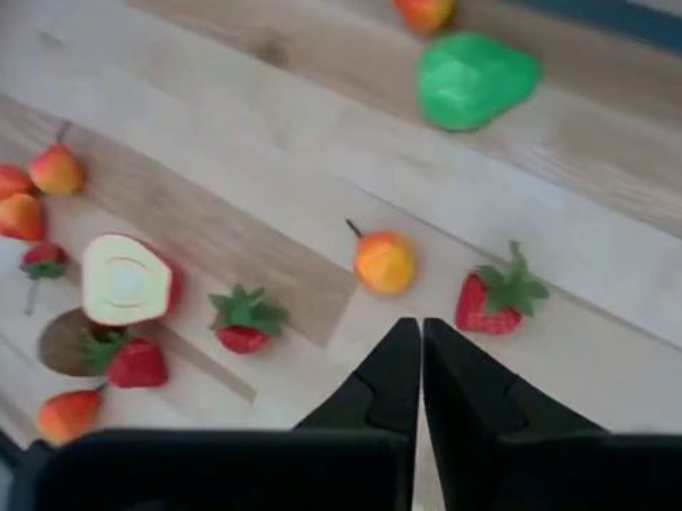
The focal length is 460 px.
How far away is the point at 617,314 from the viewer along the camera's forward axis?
204 millimetres

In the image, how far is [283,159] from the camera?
280 millimetres

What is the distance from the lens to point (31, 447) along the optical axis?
34.0cm

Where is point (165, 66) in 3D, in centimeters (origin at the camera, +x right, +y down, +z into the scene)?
(-11.8, -12.8, 32.1)

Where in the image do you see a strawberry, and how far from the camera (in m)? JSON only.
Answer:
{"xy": [493, 297], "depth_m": 0.196}

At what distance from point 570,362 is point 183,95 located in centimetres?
28.3

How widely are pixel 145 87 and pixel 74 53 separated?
7.8cm

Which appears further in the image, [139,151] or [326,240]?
[139,151]

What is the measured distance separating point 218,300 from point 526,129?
184mm

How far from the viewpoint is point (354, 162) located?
0.261m

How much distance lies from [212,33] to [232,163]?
0.090 meters

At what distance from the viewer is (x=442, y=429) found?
0.081m

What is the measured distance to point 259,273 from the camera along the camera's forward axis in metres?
0.282

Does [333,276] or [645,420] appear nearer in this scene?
[645,420]

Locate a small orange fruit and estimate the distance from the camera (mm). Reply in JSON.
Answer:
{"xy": [384, 263], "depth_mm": 223}

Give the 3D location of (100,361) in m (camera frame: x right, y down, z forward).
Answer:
(-0.148, 0.066, 0.296)

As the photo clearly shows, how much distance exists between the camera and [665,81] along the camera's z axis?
0.201 meters

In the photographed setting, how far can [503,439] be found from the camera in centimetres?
5.5
